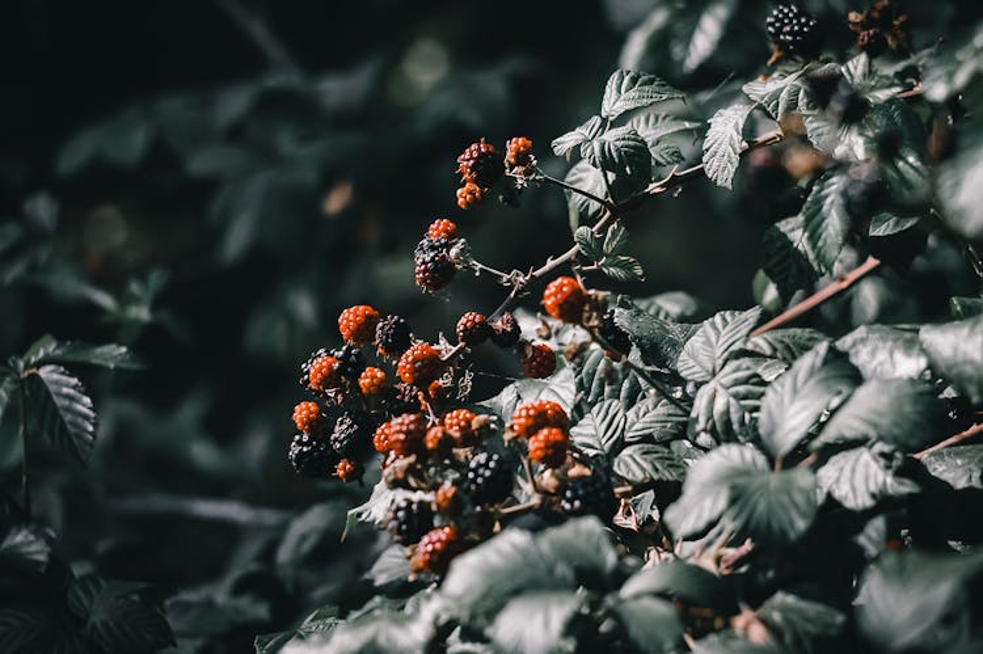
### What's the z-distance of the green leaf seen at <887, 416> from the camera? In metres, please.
0.366 m

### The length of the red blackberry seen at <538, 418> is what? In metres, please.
0.019 m

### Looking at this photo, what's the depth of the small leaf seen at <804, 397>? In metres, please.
0.379 m

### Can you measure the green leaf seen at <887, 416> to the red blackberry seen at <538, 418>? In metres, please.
0.110 m

